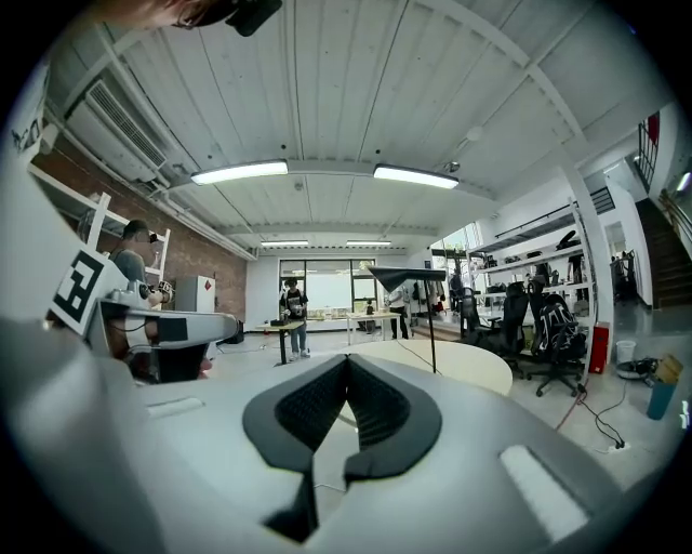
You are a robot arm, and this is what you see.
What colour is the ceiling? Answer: White
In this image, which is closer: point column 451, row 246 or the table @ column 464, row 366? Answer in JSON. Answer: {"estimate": "table @ column 464, row 366"}
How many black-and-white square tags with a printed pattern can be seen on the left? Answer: One
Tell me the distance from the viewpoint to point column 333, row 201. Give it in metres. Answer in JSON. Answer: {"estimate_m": 2.46}
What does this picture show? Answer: A fisheye view past a dark gripper into a bright workshop, with tables, shelves, office chairs and a few people in it.
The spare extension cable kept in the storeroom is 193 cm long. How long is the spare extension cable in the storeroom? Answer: The spare extension cable is 193 cm long.
